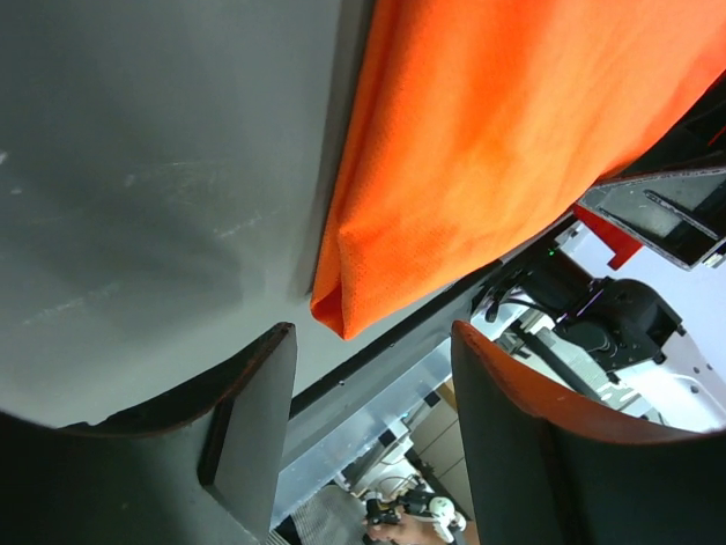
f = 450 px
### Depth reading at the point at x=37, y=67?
64 mm, roughly.

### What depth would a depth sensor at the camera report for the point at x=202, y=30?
It's roughly 76 mm from the lens.

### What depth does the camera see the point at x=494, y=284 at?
Around 451 mm.

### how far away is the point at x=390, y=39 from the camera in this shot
100 mm, roughly.

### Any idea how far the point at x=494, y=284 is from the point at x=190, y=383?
It comes to 395 mm.

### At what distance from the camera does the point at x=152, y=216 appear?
Its depth is about 99 mm.

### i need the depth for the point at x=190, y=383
93 mm.

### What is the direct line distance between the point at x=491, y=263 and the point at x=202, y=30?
Somewhere around 386 mm.

